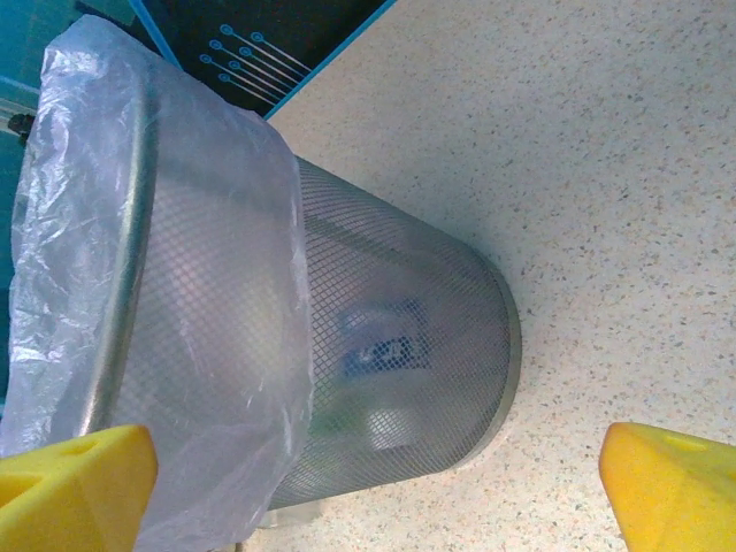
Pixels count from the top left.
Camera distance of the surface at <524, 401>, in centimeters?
About 32.7 cm from the camera.
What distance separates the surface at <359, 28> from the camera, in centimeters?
The surface at <359, 28> sits about 61.4 cm away.
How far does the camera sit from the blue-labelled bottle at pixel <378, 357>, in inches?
9.3 in.
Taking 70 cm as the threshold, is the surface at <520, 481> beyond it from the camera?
no
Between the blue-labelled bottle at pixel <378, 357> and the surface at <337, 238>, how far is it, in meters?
I'd say 0.065 m.
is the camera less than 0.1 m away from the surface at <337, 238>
no
